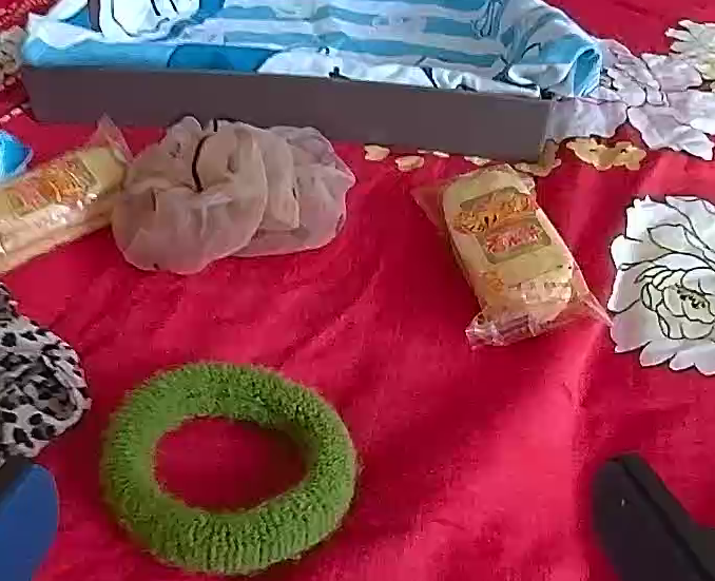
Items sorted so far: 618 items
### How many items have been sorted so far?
618 items

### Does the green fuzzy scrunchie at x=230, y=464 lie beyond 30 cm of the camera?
No

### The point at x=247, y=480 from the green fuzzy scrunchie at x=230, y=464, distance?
0.8 cm

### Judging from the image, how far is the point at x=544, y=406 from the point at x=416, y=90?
17.1 cm

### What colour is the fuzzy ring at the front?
The fuzzy ring is green.

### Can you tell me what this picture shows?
Several hair scrunchies, wrapped snacks and a grey box holding a patterned cloth are laid out on a red fabric with flower designs.

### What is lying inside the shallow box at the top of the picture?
A blue and white patterned cloth

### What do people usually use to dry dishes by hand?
A tea towel

